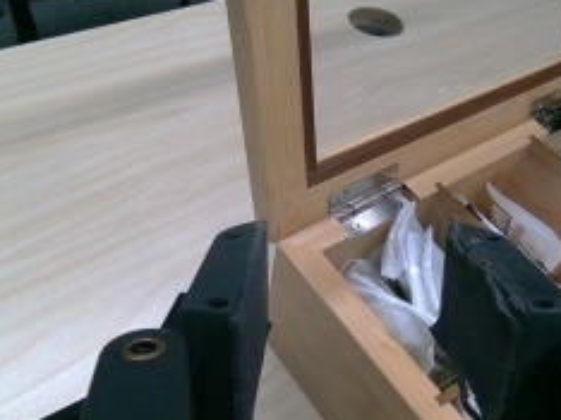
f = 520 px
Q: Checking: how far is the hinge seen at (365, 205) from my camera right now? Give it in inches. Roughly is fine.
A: Along the camera's viewing axis, the hinge seen at (365, 205) is 9 inches out.
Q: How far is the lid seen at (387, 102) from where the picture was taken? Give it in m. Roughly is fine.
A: The distance between the lens and the lid seen at (387, 102) is 0.21 meters.
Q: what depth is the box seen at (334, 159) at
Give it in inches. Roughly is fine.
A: Seen from the camera, the box seen at (334, 159) lies at a depth of 8 inches.
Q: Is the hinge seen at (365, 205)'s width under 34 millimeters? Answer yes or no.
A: yes
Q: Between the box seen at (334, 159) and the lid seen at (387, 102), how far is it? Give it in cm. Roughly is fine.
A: The box seen at (334, 159) lies at a distance from the lid seen at (387, 102) of about 4 centimeters.
